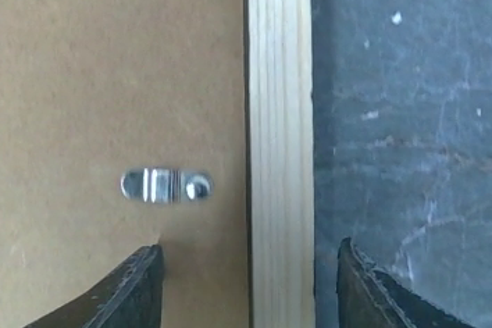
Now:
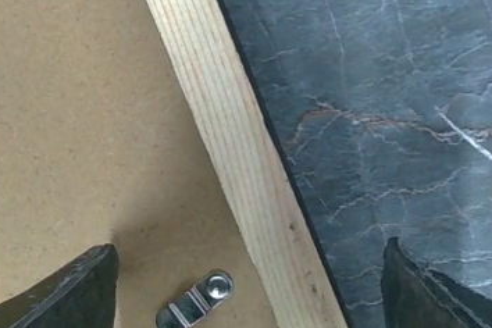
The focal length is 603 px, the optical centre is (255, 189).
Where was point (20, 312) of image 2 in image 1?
on the gripper
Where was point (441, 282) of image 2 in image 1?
on the gripper
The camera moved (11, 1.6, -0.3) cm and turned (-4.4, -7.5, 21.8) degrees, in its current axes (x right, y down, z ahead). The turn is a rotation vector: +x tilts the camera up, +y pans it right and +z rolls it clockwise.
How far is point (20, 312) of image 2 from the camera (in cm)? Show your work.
Match in image 1: it moves with the camera, so can't triangulate
Estimated depth ~ 9.9 cm
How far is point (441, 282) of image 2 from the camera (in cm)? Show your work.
Match in image 1: it moves with the camera, so can't triangulate
Estimated depth ~ 11.5 cm
